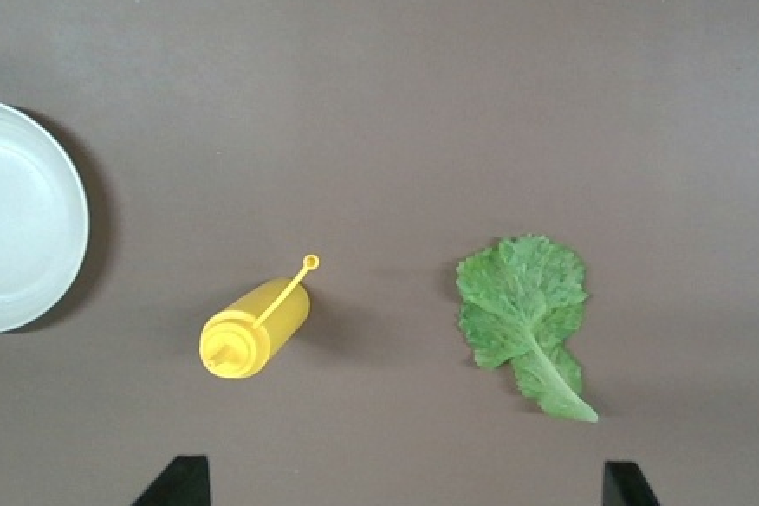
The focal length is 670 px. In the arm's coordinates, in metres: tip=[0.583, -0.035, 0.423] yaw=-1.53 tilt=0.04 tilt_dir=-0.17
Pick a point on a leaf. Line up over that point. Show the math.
Leaf: pixel (525, 316)
Spot straight below the gripper: (436, 261)
Error right in the image ~ 0.075 m
Error up in the image ~ -0.045 m
Image right, in the arm's axes = (cos(yaw), sin(yaw)) = (cos(-1.53), sin(-1.53)) = (0.041, -0.999)
Image up, in the arm's axes = (-sin(yaw), cos(yaw)) = (0.999, 0.041)
Move = error right * image right + error up * image up = 0.075 * (0.041, -0.999) + (-0.045) * (0.999, 0.041) = (-0.042, -0.077) m
Goal = tip + move = (0.583, -0.035) + (-0.042, -0.077) = (0.541, -0.112) m
Distance to move = sqrt((-0.042)**2 + (-0.077)**2) = 0.088 m
Lined up to begin with (within 0.02 m)? 0.088 >= 0.02, so no
